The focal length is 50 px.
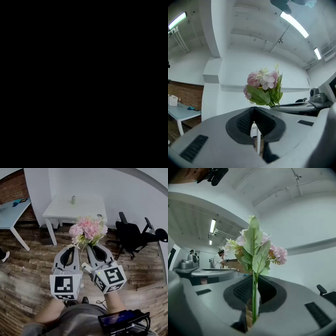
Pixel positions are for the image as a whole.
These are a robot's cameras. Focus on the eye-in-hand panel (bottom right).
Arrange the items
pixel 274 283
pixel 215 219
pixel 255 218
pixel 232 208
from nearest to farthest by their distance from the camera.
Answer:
1. pixel 274 283
2. pixel 255 218
3. pixel 232 208
4. pixel 215 219

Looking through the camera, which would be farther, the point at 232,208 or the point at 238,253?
the point at 232,208

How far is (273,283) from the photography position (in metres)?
0.065

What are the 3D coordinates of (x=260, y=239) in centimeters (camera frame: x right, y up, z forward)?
(1.8, 2.7, 10.1)

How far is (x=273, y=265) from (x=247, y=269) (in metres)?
1.055

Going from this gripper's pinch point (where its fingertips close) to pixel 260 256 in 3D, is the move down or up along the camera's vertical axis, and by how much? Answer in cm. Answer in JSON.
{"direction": "up", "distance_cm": 4.3}

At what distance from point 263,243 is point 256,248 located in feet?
0.061

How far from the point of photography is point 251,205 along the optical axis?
1.378m

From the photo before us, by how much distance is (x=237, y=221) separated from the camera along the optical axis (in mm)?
1107

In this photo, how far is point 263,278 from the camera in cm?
8.3

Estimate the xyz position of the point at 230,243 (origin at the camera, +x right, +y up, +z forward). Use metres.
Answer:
(-0.054, 0.023, 0.122)

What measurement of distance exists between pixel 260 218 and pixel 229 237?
2.065 metres

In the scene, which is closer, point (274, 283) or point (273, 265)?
point (274, 283)

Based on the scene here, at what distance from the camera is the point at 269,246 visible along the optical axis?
0.329 feet

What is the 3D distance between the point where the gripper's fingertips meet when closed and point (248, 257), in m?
0.041

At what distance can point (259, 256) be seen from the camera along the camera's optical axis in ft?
0.327

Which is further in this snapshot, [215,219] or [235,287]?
[215,219]

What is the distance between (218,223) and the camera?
6.358 ft

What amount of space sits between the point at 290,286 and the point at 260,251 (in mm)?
80

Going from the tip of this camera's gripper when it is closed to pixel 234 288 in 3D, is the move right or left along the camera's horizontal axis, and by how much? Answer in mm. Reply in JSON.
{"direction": "left", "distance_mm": 28}

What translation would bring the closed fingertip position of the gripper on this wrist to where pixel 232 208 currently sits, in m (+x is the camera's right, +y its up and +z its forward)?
(-0.470, 1.035, 0.774)

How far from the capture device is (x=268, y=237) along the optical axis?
10.3cm

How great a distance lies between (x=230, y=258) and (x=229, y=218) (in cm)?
248.9

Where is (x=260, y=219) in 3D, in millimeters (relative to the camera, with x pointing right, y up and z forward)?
(313, 1189, 1601)

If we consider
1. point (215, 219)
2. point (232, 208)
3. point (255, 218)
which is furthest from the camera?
point (215, 219)

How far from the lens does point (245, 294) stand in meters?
0.074

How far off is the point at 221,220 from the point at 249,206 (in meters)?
1.354
